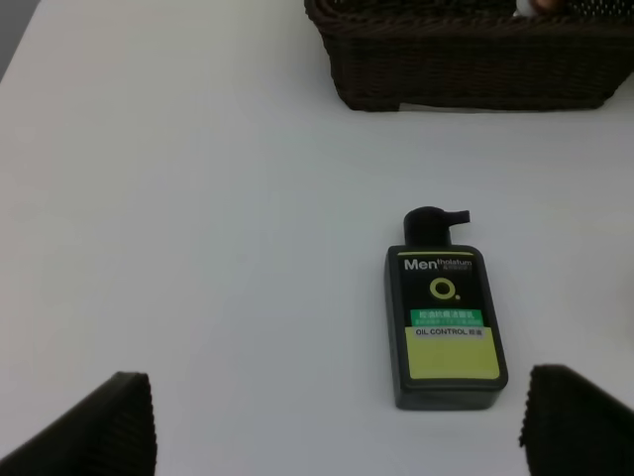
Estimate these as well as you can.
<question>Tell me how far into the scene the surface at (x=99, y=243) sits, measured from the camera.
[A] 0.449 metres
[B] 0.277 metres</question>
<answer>A</answer>
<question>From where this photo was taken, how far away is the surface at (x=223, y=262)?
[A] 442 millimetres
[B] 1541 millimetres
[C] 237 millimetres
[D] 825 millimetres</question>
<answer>A</answer>
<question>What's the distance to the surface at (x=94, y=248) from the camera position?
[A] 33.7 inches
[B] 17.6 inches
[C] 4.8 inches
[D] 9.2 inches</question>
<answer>B</answer>
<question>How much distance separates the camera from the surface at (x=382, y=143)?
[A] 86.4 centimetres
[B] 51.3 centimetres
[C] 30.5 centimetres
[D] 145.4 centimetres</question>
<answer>B</answer>
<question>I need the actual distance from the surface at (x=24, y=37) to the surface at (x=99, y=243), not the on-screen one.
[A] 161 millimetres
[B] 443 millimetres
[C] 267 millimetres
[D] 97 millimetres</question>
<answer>C</answer>
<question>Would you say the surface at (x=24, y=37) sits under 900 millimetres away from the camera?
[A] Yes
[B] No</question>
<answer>A</answer>
